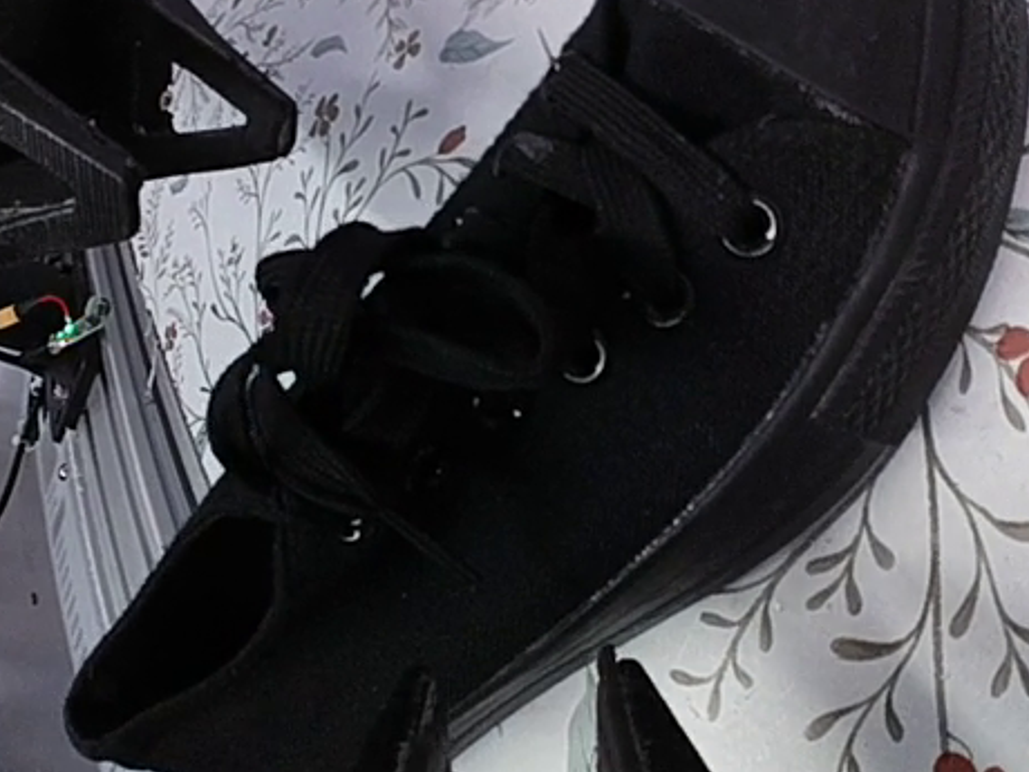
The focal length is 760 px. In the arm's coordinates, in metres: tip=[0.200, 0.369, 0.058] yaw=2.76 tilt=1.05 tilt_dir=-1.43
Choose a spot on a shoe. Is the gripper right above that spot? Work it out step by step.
Shoe: at (524, 419)
Spot straight below the gripper: (695, 663)
Error right in the image: about -0.006 m
Error up in the image: about 0.043 m
Image right, in the arm's axes = (cos(yaw), sin(yaw)) = (cos(2.76), sin(2.76)) = (-0.928, 0.372)
Image up, in the arm's axes = (-sin(yaw), cos(yaw)) = (-0.372, -0.928)
Move = error right * image right + error up * image up = -0.006 * (-0.928, 0.372) + 0.043 * (-0.372, -0.928) = (-0.010, -0.042) m
Goal = tip + move = (0.200, 0.369) + (-0.010, -0.042) = (0.190, 0.327) m
Length of the move = sqrt((-0.010)^2 + (-0.042)^2) = 0.043 m
Lined up (within 0.02 m)? 0.043 >= 0.02, so no
